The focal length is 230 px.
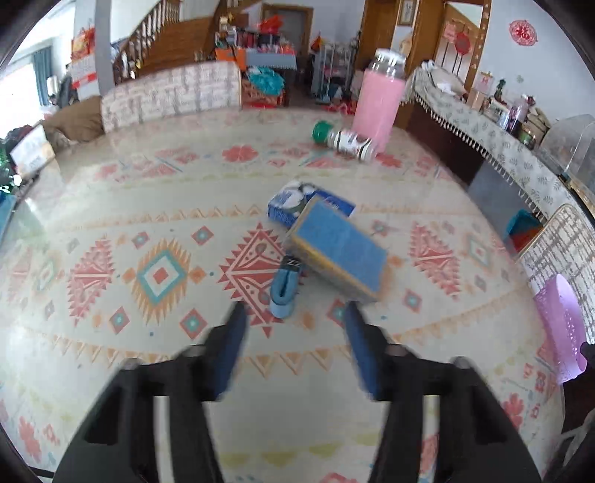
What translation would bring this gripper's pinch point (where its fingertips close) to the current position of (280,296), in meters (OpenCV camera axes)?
(-0.010, -0.001, 0.021)

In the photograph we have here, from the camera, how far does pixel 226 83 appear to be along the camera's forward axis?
46.5 centimetres

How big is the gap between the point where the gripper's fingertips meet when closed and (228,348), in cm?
5.4

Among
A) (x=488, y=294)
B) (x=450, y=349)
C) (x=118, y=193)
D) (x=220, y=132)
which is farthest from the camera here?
(x=220, y=132)

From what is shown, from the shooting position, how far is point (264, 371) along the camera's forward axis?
0.138 meters

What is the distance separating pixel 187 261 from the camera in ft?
0.617

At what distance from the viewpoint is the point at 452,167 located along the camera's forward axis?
1.193 m

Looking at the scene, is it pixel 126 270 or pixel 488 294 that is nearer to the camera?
pixel 126 270

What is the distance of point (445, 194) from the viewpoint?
0.312 metres

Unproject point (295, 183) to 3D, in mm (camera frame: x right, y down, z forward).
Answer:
(-1, -65, 229)

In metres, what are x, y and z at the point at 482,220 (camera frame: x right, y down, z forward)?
(0.311, -0.044, 0.287)

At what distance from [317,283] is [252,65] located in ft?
9.067

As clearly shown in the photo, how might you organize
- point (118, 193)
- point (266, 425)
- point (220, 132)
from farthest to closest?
point (220, 132) > point (118, 193) > point (266, 425)

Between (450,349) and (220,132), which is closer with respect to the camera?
(450,349)

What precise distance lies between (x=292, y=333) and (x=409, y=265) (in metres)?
0.135

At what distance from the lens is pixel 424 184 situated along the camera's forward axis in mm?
320

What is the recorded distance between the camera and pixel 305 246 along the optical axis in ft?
0.511

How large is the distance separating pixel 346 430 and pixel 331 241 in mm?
138

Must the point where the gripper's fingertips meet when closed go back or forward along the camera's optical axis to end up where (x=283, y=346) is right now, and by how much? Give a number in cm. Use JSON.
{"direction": "forward", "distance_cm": 2.1}

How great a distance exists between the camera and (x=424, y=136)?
1.187m

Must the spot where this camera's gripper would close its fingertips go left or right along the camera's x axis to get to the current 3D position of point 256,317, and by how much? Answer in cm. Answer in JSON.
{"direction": "left", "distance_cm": 3.0}

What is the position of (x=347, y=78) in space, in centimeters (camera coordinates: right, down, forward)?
(83.1, -271.4, 287.8)

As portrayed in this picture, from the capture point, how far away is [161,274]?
0.580 feet

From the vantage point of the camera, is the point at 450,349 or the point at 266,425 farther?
the point at 450,349

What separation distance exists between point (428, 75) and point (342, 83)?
2.455m

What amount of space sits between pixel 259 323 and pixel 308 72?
4426 millimetres

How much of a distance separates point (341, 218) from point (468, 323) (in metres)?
0.167
